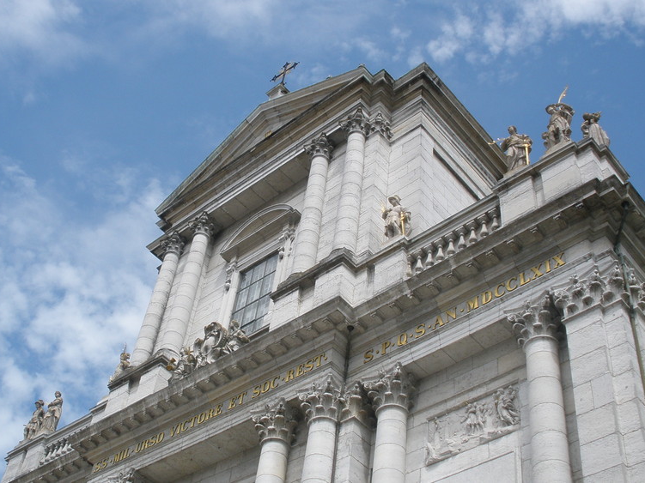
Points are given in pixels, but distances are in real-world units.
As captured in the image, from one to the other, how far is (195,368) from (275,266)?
4723 millimetres

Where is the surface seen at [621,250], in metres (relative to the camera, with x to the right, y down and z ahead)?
(4.68, 0.15, 15.16)

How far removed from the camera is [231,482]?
18.4m

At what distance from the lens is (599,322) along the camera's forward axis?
14.1m

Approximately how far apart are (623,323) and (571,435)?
1813 millimetres

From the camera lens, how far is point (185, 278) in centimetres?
2536

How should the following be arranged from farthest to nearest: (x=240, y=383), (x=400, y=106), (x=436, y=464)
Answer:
(x=400, y=106), (x=240, y=383), (x=436, y=464)

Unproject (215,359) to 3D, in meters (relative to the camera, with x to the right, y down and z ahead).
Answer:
(-2.24, 2.46, 19.84)

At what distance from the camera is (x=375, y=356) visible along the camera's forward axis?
17.2 metres

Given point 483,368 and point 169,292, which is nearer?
point 483,368

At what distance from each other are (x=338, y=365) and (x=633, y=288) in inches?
214

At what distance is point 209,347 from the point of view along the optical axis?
68.0ft

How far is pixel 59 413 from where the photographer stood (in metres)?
27.6

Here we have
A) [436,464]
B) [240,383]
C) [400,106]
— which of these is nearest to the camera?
[436,464]

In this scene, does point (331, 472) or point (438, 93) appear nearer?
point (331, 472)

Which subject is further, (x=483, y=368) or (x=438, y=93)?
(x=438, y=93)

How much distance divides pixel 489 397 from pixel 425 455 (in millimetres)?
1389

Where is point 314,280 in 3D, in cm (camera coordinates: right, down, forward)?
(-16, 81, 1992)

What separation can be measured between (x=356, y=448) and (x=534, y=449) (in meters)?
3.66

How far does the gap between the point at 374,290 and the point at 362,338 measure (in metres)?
1.31

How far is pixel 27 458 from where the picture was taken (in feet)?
85.1

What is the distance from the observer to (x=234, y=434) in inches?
723

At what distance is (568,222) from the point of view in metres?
15.6
